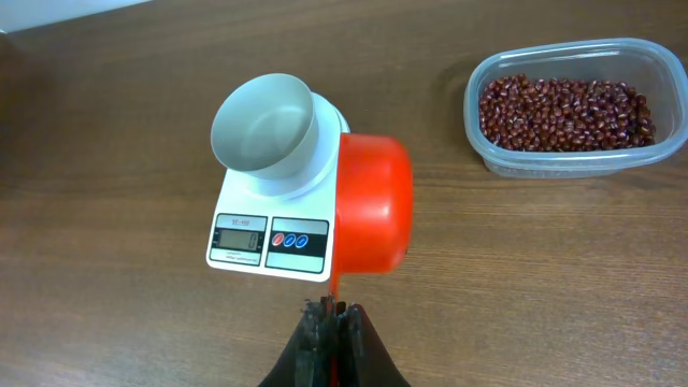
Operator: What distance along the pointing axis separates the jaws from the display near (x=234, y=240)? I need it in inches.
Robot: 10.5
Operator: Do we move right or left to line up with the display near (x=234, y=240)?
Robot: left
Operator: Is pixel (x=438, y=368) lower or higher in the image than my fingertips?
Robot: lower
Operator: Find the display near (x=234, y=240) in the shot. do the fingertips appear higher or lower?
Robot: lower
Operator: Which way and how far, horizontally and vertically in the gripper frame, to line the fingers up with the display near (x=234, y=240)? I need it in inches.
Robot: left by 4.8 / down by 5.6
